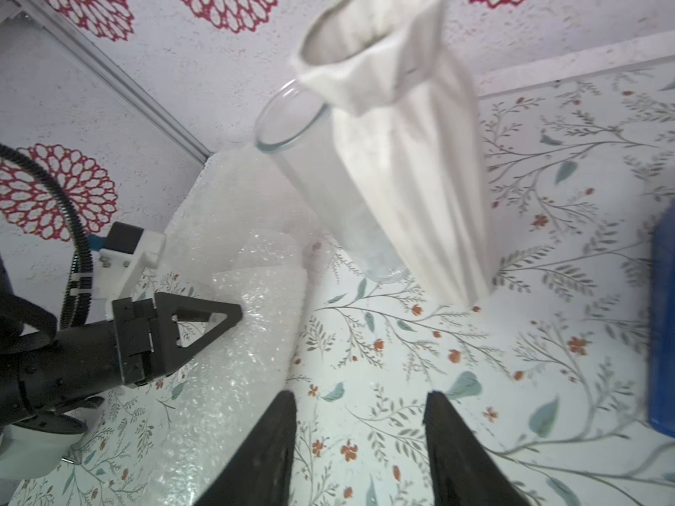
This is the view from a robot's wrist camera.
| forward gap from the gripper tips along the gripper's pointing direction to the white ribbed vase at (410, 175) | 7.7 cm |
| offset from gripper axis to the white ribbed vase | Right: 2.3 cm, up: 5.6 cm |
